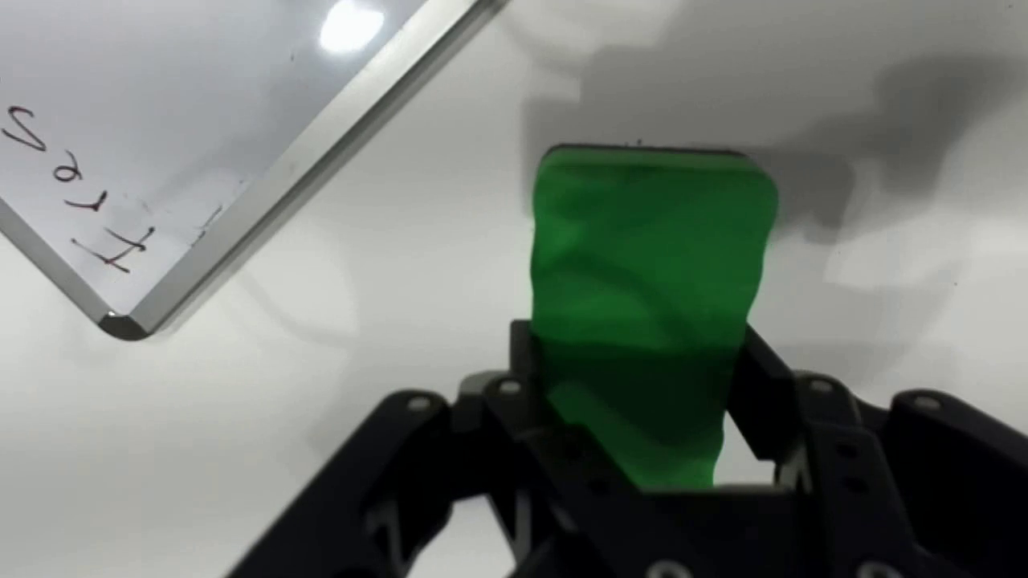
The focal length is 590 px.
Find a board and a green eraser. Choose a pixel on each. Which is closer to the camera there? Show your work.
Board: at (183, 101), depth ~ 23.8 cm
Green eraser: at (654, 217), depth ~ 13.6 cm
Depths: 13.6 < 23.8
Closer: green eraser
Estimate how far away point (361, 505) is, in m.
0.09
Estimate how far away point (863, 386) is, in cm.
23.6
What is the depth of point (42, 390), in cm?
31.4
